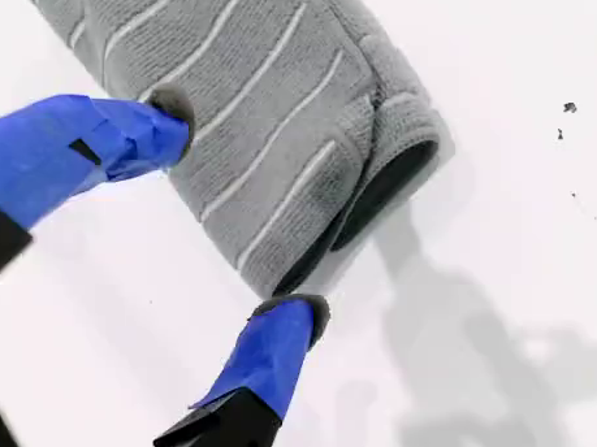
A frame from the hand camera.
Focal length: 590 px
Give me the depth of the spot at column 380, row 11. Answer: 21 cm
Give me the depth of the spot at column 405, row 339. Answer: 23 cm
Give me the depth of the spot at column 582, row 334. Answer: 19 cm
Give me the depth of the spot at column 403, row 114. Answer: 19 cm
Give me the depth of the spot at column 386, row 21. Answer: 21 cm
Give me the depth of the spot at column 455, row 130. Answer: 20 cm
